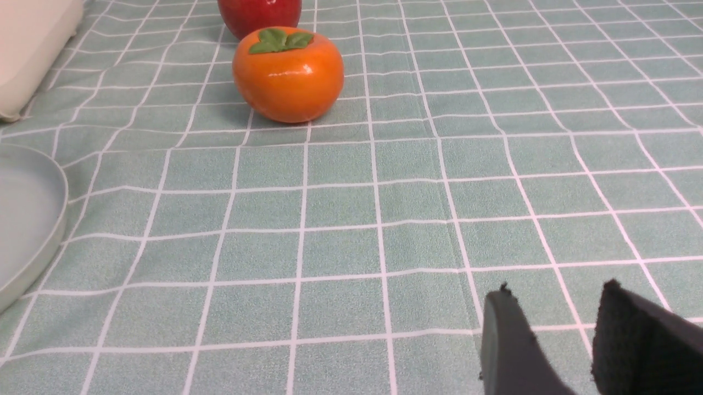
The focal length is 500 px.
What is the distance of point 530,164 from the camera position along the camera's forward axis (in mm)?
345

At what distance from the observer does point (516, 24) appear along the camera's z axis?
0.52 meters

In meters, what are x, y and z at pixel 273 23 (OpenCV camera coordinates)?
(-0.083, -0.172, 0.469)

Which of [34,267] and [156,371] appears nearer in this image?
[156,371]

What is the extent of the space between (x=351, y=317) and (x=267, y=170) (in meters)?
0.14

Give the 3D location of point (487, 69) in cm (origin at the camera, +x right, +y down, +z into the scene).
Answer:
(11.3, -12.4, 44.9)

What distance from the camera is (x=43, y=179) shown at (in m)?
0.34

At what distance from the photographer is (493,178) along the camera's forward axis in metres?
0.34

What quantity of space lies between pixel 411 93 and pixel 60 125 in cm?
28.5

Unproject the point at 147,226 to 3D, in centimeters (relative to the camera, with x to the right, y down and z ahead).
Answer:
(-13.5, 1.3, 31.4)

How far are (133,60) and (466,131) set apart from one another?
0.34 meters

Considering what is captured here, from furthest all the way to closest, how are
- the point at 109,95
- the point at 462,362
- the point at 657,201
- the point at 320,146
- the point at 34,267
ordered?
the point at 109,95 → the point at 320,146 → the point at 657,201 → the point at 34,267 → the point at 462,362

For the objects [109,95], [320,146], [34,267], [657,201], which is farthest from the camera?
[109,95]

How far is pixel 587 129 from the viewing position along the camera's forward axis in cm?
37.2

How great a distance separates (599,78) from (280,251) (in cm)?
31.4

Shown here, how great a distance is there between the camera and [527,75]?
43.7cm

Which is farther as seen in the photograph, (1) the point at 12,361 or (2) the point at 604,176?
(2) the point at 604,176

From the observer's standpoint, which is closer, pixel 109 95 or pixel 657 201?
pixel 657 201

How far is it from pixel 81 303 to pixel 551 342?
246 millimetres

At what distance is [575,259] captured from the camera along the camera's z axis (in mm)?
280

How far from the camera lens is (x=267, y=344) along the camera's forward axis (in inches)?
9.79

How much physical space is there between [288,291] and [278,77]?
16.2cm

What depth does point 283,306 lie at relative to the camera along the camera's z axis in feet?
0.87
